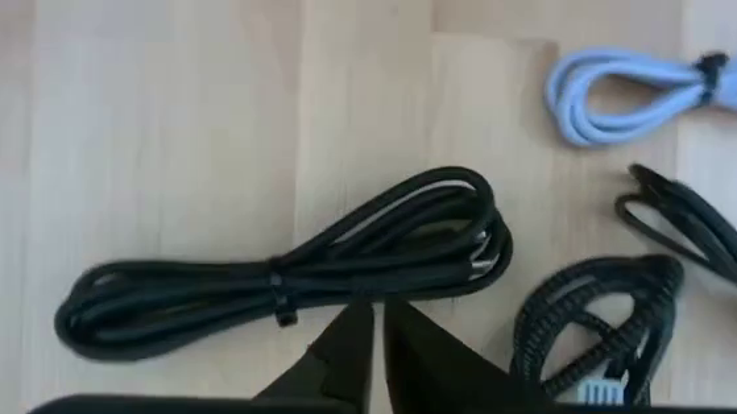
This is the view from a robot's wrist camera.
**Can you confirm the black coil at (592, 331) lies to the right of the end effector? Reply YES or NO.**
YES

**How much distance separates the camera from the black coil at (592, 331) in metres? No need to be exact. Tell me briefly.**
Roughly 0.16 metres.

